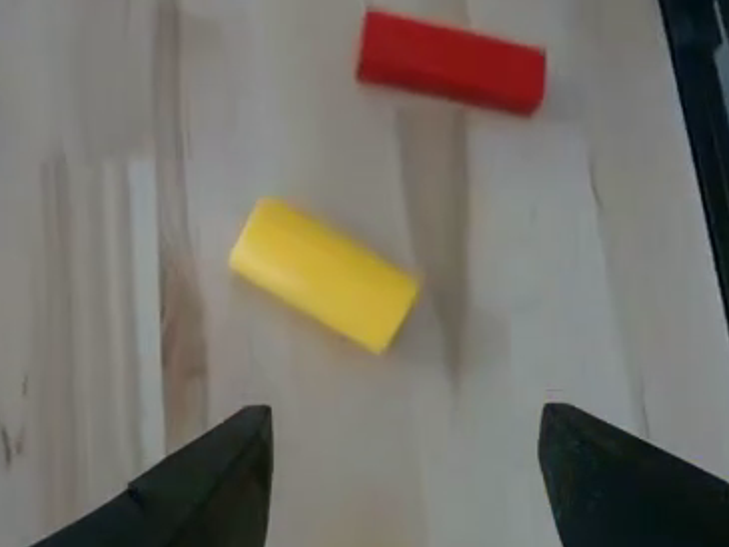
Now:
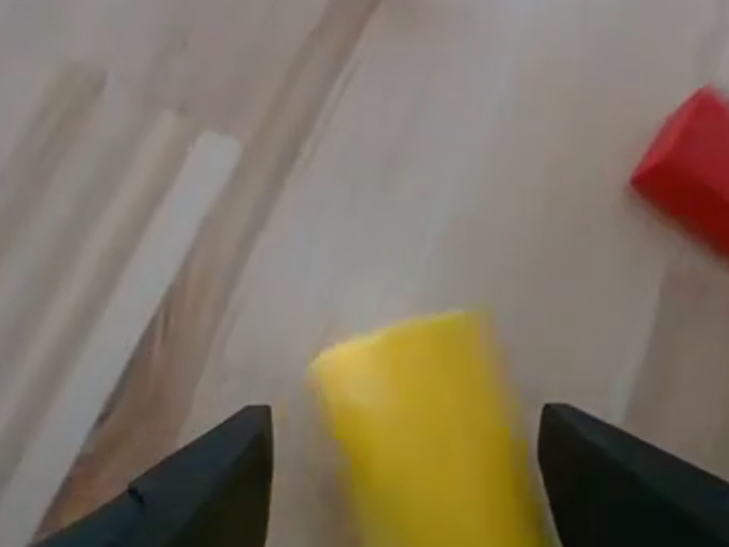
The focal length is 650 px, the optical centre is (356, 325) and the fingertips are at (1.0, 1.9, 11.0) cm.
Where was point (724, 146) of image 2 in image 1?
[389, 40]
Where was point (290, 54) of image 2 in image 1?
[148, 94]
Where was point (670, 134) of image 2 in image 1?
[361, 44]
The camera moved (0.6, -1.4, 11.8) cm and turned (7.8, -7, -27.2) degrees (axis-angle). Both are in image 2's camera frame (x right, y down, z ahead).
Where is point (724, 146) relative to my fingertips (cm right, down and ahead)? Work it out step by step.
In image 1: (389, 40)
Lens distortion: small
Corrected for the turn = (389, 40) rotated by (-7.8, 7, 27.2) degrees = (568, 195)
Disparity in x = 568 − 724 = -156 px
Pixels from centre = 568 − 356 = 212 px
Depth = (focal length × move right − pixels from centre × move ahead) / disparity = (650 × 0.6 − 212 × 11.8) / (-156) = (390 − 2501.6) / (-156) = -2111.6 / (-156) = 13.5 cm
Right of the camera = (x − centre x) × depth / focal length = (724 − 356) × 13.5 / 650 = 7.6 cm
Down from the camera = (y − centre y) × depth / focal length = (146 − 325) × 13.5 / 650 = -3.7 cm
Offset = (right, down, depth) − fingertips = (7.6, -3.7, 13.5) − (1.0, 1.9, 11.0) = (6.6, -5.6, 2.5) cm
Between the fingers? no
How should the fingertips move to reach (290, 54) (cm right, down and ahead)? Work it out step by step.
In image 1: (148, 94)
Lens distortion: small
Corrected for the turn = (148, 94) rotated by (-7.8, 7, 27.2) degrees = (336, 144)
Disparity in y = 144 − 54 = 90 px
Pixels from centre = 144 − 325 = -181 px
Depth = (focal length × move down − pixels from centre × move ahead) / disparity = (650 × (-1.4) − (-181) × 11.8) / 90 = (-910 − (-2135.8)) / 90 = 1225.8 / 90 = 13.6 cm
Right of the camera = (x − centre x) × depth / focal length = (290 − 356) × 13.6 / 650 = -1.4 cm
Down from the camera = (y − centre y) × depth / focal length = (54 − 325) × 13.6 / 650 = -5.7 cm
Offset = (right, down, depth) − fingertips = (-1.4, -5.7, 13.6) − (1.0, 1.9, 11.0) = (-2.4, -7.6, 2.6) cm
Between the fingers? no
